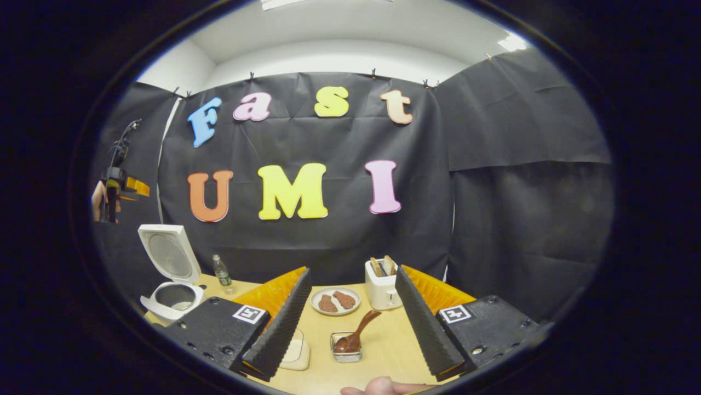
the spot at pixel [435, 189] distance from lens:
96.8 centimeters.
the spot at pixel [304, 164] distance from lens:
86.7 centimeters.
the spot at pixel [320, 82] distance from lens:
87.4 centimeters.
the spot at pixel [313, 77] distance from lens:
86.1 centimeters.
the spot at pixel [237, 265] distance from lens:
75.9 centimeters.
